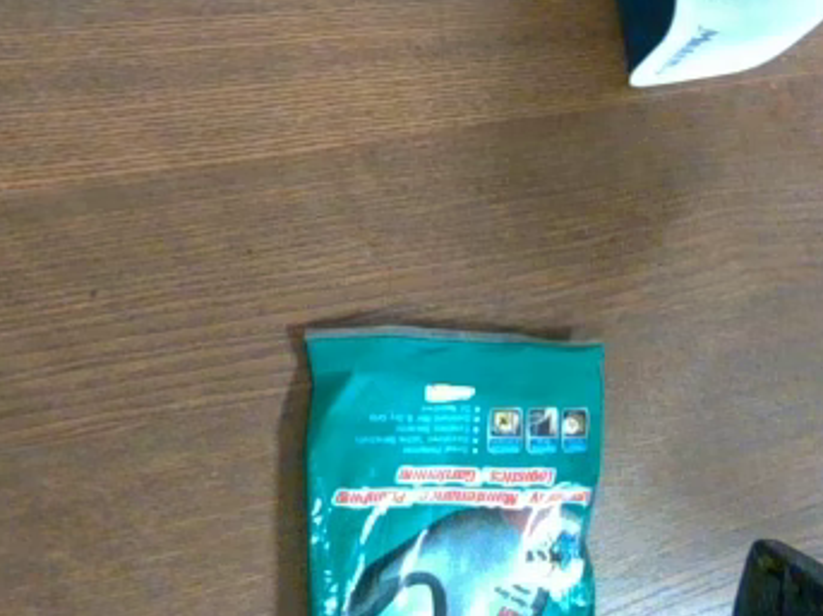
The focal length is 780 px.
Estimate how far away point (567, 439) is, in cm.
34.9
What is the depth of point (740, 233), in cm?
40.2
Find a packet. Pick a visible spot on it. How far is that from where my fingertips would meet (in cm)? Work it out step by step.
Where the fingertips would meet: at (350, 589), depth ≈ 9.5 cm
Packet: at (454, 418), depth ≈ 34.0 cm
Forward = object depth − fingertip depth = 34.0 − 9.5 = 24.5 cm
Right of the fingertips ≈ 4.3 cm
Down from the fingertips ≈ 1.1 cm
Distance = √(forward² + right² + down²) = √(24.5² + 4.3² + 1.1²) = 24.9 cm
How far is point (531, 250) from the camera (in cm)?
37.4
